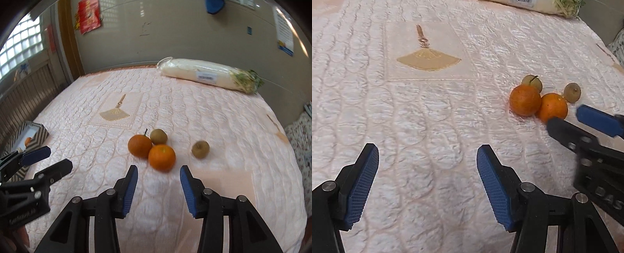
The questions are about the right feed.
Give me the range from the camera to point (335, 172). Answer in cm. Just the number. 13.3
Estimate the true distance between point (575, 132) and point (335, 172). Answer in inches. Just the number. 7.7
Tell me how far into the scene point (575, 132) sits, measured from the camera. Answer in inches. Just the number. 5.7
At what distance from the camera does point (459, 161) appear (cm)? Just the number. 16.5
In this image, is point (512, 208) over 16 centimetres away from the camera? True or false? False
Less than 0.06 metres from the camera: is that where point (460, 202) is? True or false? False
